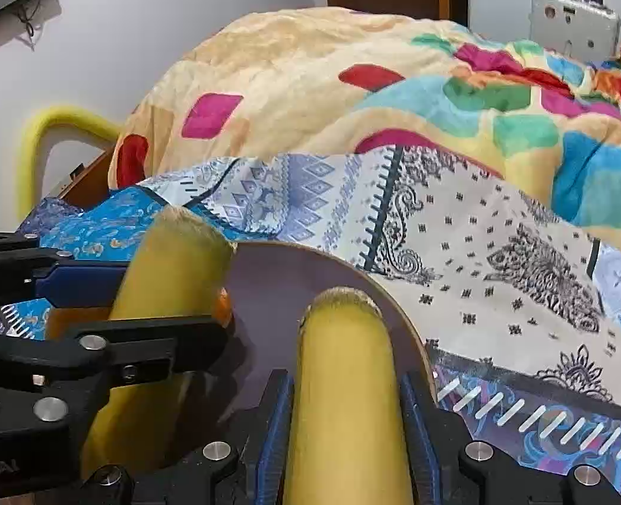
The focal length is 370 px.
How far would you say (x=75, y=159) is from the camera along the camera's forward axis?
44.13 inches

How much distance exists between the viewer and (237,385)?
0.156 metres

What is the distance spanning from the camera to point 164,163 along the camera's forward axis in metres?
0.534

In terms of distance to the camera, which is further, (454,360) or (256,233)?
(256,233)

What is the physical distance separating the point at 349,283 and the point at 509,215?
6.26 inches

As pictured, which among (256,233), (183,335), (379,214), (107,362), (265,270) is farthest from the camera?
(256,233)

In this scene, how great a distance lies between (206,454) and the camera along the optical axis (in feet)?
0.241

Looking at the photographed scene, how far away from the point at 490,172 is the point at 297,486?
30.1 cm

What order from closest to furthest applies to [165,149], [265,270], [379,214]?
1. [265,270]
2. [379,214]
3. [165,149]

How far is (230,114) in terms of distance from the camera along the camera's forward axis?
469 millimetres

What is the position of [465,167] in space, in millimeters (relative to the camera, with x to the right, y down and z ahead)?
(128, -74, 286)

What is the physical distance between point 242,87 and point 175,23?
1249mm

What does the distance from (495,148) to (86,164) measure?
1.351 meters

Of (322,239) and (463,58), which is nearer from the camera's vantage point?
(322,239)

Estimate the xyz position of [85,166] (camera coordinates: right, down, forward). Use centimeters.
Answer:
(-84.9, -34.4, 117.1)

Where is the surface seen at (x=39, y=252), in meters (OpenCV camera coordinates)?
(-0.107, -0.003, 0.116)

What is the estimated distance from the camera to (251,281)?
19.1 cm

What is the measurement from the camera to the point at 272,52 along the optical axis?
22.39 inches

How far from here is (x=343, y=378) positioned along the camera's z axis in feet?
0.347

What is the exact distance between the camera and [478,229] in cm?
26.7

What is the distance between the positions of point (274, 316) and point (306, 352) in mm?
59

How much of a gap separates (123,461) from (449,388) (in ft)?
0.428

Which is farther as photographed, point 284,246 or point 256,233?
point 256,233
